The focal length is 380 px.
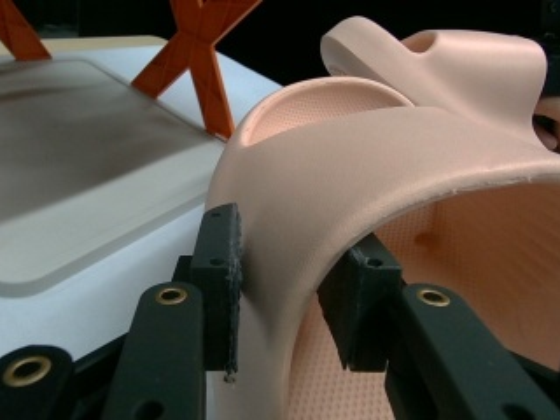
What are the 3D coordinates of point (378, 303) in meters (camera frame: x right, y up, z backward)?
(0.019, -0.018, -0.077)

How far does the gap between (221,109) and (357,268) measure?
0.31m

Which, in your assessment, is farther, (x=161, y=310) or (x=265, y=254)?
(x=265, y=254)

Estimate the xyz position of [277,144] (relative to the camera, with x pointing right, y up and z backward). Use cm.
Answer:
(-0.1, 2.2, -12.9)

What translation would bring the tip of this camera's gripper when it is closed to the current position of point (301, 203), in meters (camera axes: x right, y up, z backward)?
(0.006, 0.009, 0.022)

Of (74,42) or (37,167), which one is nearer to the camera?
(37,167)

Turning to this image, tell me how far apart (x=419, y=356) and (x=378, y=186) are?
0.04 meters

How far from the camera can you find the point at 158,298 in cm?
6.7

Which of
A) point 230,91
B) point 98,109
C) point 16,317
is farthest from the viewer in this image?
point 230,91

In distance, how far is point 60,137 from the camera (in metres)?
0.29

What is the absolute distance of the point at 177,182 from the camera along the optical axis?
29.7 centimetres

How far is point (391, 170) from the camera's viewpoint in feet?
0.29

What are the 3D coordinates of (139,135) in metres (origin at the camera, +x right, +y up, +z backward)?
(-0.128, 0.067, -0.333)

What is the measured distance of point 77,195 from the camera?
0.25 meters

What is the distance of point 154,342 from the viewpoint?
5.7 centimetres

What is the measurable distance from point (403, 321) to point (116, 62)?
0.51 metres

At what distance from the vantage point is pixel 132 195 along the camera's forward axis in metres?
0.27

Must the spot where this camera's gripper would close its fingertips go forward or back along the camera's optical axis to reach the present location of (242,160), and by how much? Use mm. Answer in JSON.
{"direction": "forward", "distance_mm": 32}

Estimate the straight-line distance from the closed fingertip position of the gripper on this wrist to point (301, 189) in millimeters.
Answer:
24

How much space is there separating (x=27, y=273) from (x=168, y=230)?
0.315 feet

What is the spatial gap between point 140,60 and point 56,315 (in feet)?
1.36

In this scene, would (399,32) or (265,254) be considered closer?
(265,254)

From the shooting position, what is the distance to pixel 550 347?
0.14 m

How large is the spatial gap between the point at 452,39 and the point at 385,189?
205 millimetres

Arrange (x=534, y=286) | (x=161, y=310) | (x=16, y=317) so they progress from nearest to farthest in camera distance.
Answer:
(x=161, y=310), (x=534, y=286), (x=16, y=317)

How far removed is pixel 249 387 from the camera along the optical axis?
0.10m

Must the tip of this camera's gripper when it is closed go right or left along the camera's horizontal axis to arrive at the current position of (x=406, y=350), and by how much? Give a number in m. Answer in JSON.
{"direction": "right", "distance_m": 0.024}
